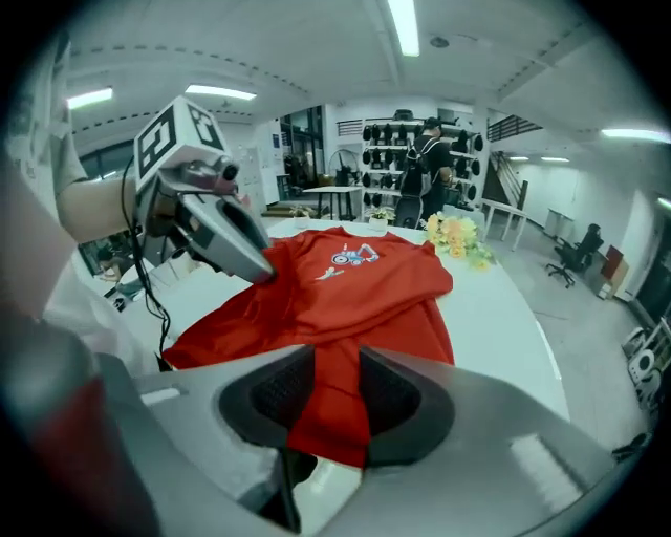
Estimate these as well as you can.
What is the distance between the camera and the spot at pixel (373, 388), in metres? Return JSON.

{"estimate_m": 0.080}

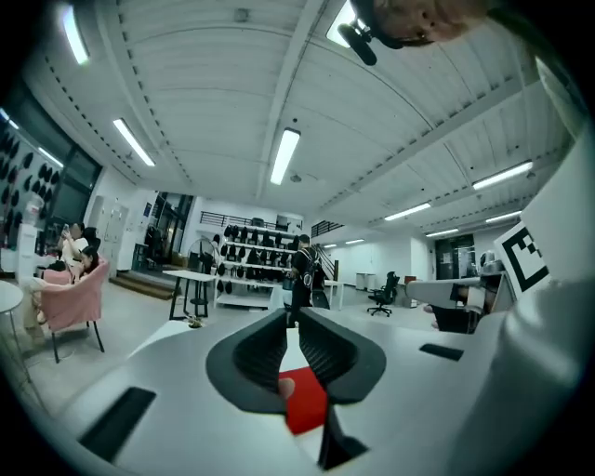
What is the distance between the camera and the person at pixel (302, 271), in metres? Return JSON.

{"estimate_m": 1.852}

